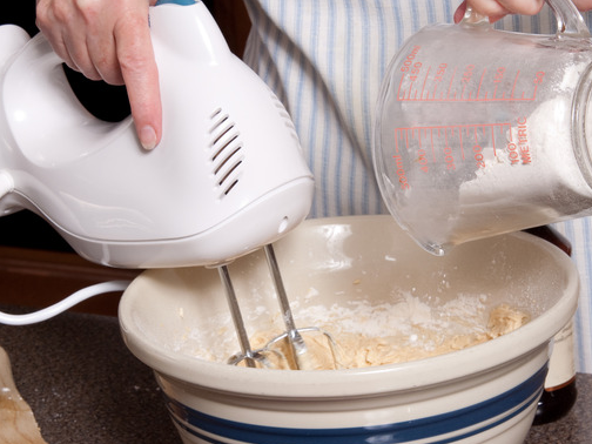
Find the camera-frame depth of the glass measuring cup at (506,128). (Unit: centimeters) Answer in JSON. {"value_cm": 81.5}
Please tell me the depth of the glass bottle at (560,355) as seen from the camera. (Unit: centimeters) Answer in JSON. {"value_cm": 94.9}
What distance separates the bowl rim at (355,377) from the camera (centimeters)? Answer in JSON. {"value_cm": 79.0}
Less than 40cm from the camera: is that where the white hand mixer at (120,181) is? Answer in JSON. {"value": false}
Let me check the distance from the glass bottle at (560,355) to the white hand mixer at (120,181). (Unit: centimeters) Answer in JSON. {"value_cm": 27.7}
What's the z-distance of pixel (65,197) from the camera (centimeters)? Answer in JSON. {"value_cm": 93.4}
